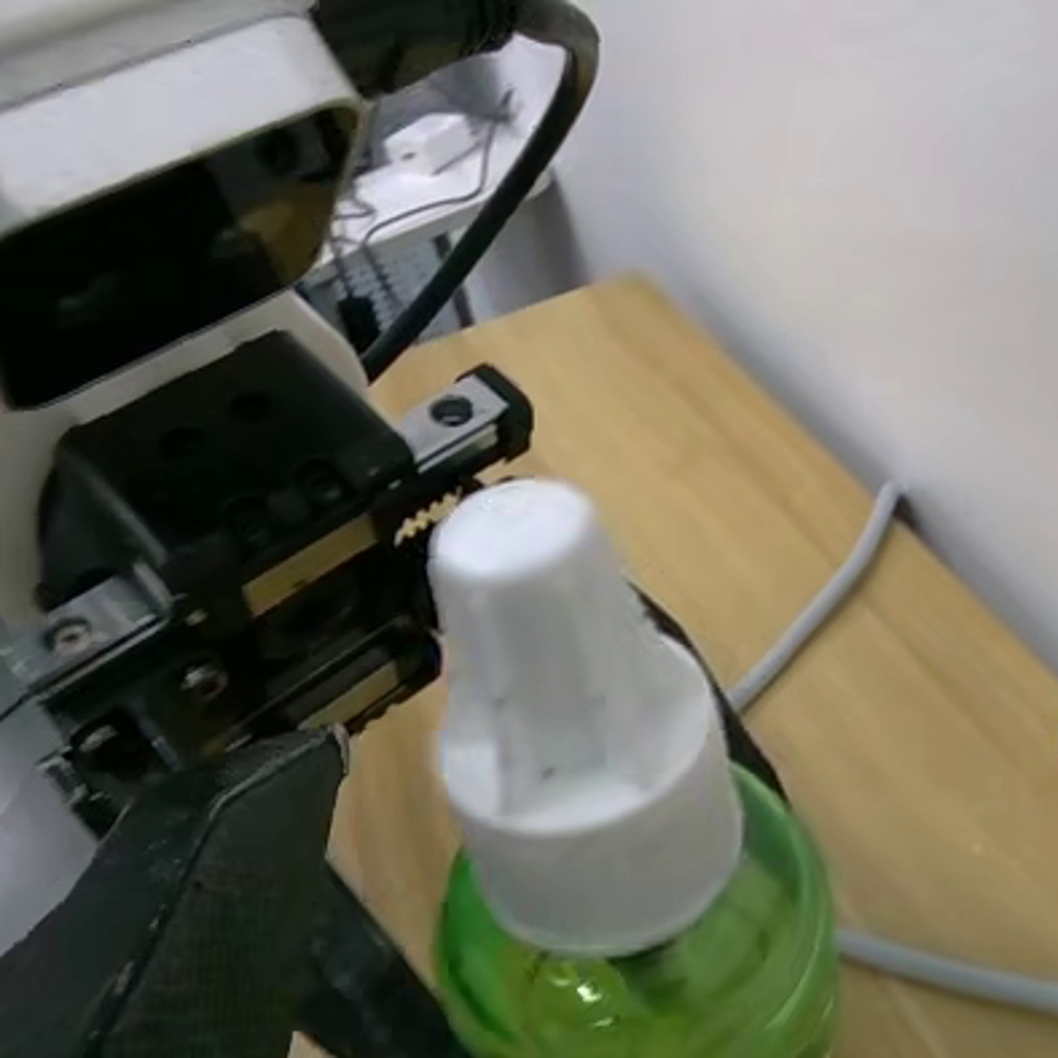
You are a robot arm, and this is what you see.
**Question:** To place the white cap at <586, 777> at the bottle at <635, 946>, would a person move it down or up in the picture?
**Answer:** down

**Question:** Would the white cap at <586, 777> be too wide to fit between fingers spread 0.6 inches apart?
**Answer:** yes

